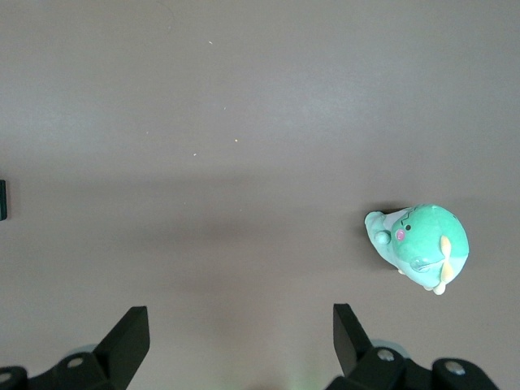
[request] From this photo, how wide is the plush dinosaur at 420,245?
(a) 8.1 centimetres
(b) 13.9 centimetres
(c) 2.8 centimetres
(d) 4.7 centimetres
[reply] (b)
